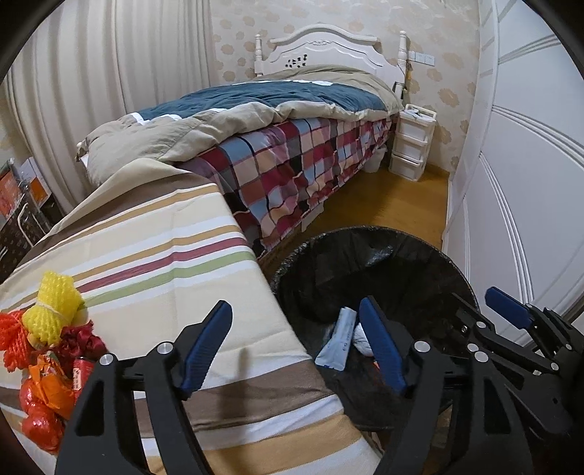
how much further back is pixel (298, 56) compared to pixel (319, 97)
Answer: 0.95 meters.
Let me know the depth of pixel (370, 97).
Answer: 0.99 meters.
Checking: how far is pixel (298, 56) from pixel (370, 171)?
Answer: 1.38 meters.
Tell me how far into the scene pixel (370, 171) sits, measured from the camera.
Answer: 1.57 meters.
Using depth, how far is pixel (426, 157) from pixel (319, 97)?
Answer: 1.35 meters.
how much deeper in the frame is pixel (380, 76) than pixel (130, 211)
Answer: 1.13 meters.
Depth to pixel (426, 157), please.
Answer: 1.52 meters.
